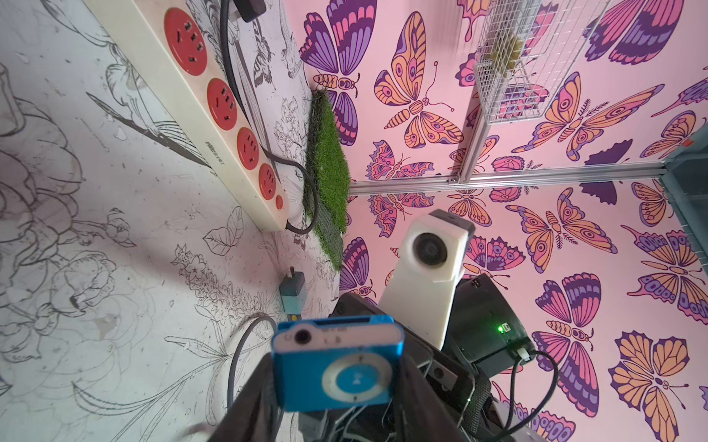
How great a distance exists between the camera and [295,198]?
0.453 metres

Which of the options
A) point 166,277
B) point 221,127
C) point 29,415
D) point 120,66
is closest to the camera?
point 29,415

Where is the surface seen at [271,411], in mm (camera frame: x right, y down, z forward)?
(-27, 58, 85)

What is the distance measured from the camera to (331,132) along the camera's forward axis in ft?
2.006

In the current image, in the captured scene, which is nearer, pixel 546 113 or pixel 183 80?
pixel 183 80

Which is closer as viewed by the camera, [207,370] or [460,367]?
[460,367]

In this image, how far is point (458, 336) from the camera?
9.17 inches

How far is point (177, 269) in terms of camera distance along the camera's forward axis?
19.3cm

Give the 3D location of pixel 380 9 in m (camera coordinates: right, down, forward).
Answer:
(0.046, -0.359, 0.482)

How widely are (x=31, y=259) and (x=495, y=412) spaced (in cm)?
37.2

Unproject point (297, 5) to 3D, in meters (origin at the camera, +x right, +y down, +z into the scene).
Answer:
(-0.102, -0.363, 0.468)

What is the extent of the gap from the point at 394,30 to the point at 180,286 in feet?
1.789

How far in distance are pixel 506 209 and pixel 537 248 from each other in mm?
133

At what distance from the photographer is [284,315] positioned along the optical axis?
385 millimetres

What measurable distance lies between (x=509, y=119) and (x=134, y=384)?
76.6 cm

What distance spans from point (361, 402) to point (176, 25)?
22.2 cm

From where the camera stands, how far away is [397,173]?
897 mm

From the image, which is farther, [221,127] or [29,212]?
[221,127]

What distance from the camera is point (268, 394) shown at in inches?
3.12

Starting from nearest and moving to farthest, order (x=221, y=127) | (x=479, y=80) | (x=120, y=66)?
(x=120, y=66) → (x=221, y=127) → (x=479, y=80)

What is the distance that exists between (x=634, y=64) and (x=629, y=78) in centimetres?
3.5

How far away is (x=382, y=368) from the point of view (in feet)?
0.278

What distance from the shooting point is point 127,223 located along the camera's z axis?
155 mm
